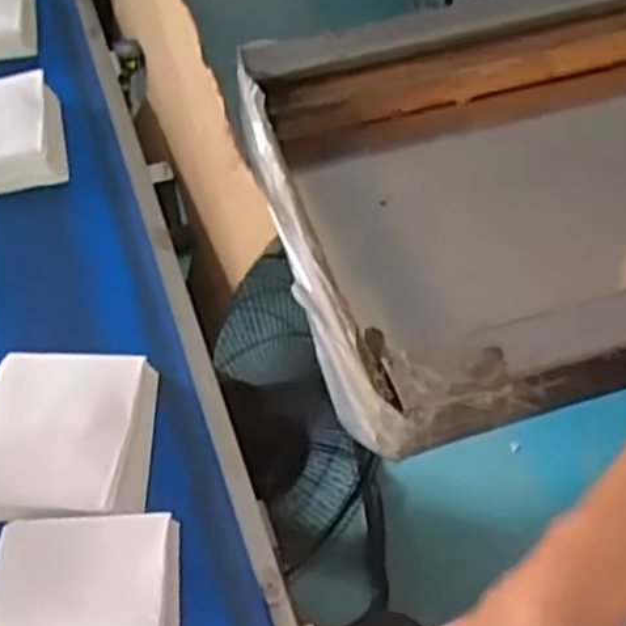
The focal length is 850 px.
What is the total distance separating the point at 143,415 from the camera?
48.5 cm

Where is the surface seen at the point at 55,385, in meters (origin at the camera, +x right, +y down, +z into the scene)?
(-0.152, 0.043, 0.493)

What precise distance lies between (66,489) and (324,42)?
347mm

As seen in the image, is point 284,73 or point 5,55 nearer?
point 284,73

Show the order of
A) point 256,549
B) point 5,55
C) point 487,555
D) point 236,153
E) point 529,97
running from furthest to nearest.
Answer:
point 487,555 > point 5,55 > point 529,97 > point 236,153 > point 256,549

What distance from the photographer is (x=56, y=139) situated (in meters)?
0.65

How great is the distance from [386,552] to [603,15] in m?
0.84

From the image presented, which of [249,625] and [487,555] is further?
[487,555]

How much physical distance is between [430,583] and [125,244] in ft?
2.74

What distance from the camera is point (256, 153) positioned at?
0.56 meters

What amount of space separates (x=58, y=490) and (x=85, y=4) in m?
0.50

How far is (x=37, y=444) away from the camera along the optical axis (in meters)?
0.47

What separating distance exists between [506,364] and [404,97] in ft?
0.84

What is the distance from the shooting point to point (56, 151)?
25.11 inches

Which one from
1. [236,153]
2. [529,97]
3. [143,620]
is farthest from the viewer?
[529,97]

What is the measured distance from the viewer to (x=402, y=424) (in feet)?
1.38

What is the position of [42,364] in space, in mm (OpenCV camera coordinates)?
(-163, 31, 503)

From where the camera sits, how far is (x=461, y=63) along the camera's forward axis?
2.016ft

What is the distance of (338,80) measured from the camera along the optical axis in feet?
1.96

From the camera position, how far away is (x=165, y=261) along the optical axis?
58.8 cm

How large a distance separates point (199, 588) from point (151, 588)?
3.3cm

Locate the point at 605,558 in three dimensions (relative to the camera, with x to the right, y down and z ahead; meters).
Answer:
(0.110, 0.092, 0.319)

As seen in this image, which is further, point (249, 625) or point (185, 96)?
point (185, 96)
